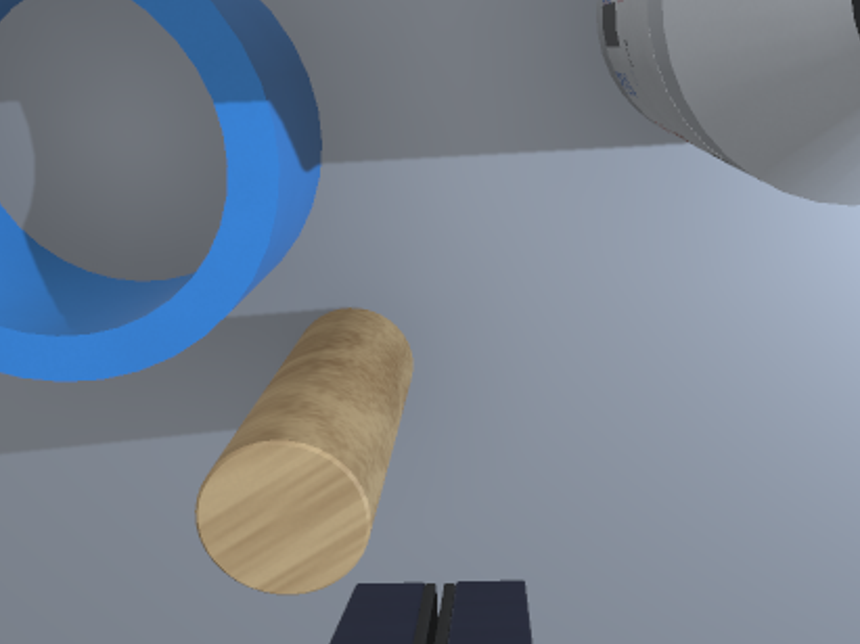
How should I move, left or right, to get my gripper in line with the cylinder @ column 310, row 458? Left.
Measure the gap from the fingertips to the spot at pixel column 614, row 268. 161 millimeters.
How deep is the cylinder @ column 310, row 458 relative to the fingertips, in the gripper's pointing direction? 67 millimeters.
